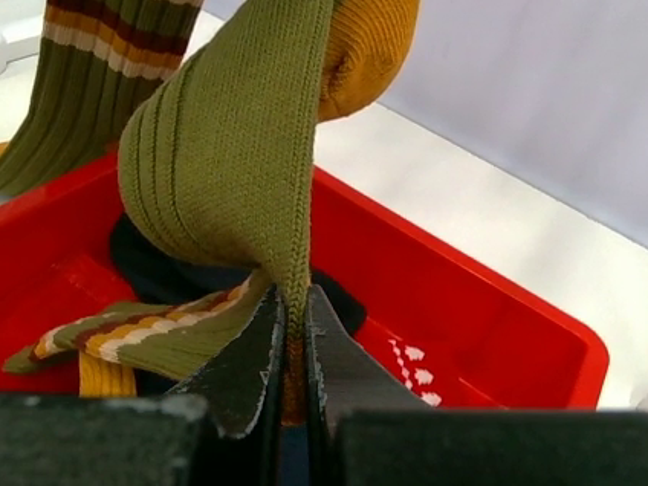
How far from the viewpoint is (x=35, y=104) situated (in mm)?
331

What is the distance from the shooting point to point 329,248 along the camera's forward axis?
1.286 ft

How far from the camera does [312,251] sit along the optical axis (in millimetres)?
400

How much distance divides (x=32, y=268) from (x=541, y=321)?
27.8 centimetres

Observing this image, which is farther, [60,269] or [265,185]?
[60,269]

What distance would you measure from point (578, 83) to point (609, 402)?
29.8cm

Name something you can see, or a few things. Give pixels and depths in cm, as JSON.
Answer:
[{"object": "striped olive sock", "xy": [119, 3], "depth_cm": 28.8}]

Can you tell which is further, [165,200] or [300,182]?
[165,200]

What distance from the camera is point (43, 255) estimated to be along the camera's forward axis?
31.4 cm

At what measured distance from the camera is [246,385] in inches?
3.35

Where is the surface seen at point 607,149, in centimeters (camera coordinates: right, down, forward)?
(26.8, -8.9, 57.0)

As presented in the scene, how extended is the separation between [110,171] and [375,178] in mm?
263

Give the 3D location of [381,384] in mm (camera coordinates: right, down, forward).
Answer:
(8, 20, 87)

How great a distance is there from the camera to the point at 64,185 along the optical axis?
313 mm

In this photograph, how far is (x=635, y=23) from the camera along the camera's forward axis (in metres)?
0.511

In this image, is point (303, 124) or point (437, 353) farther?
point (437, 353)

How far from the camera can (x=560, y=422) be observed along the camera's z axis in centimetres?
3.4

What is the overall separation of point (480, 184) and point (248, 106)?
0.462 meters
